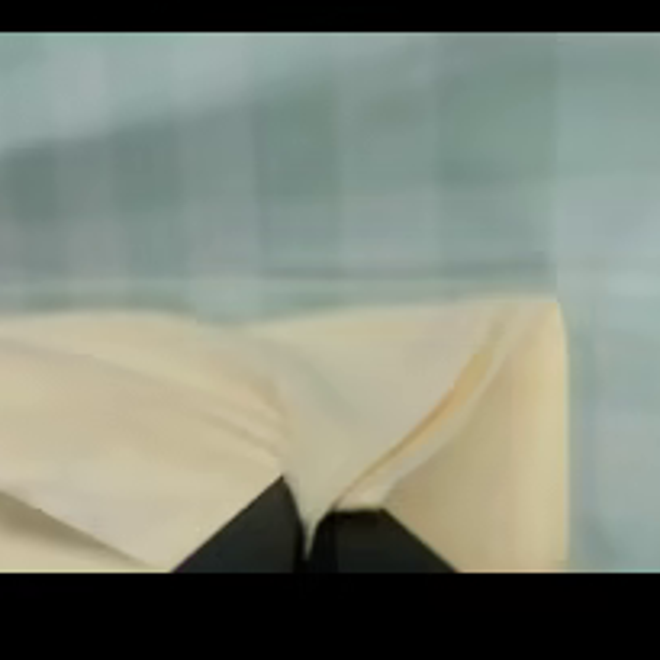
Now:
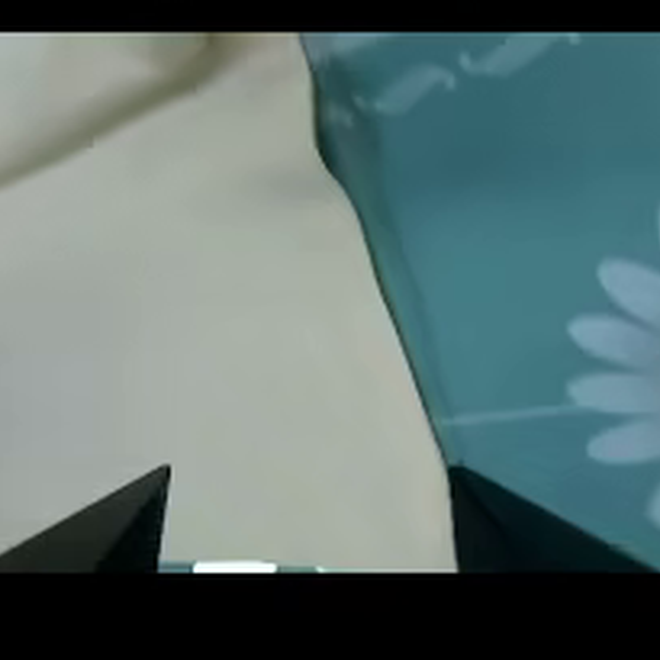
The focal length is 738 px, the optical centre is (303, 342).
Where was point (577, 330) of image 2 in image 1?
out of view
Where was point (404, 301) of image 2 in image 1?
out of view
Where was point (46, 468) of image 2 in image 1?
out of view
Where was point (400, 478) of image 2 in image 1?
out of view
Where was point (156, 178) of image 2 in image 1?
out of view
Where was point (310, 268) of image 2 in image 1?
out of view
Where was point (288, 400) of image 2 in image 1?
out of view
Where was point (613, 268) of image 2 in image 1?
out of view
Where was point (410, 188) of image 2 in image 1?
out of view
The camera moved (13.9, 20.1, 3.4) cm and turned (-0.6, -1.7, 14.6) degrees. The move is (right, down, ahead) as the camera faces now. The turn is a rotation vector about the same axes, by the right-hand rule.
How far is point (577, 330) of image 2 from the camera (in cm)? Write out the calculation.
In image 1: out of view, so can't triangulate
Depth by eye ~ 23.1 cm
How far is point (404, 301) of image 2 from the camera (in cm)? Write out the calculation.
In image 1: out of view, so can't triangulate
Depth by eye ~ 25.9 cm
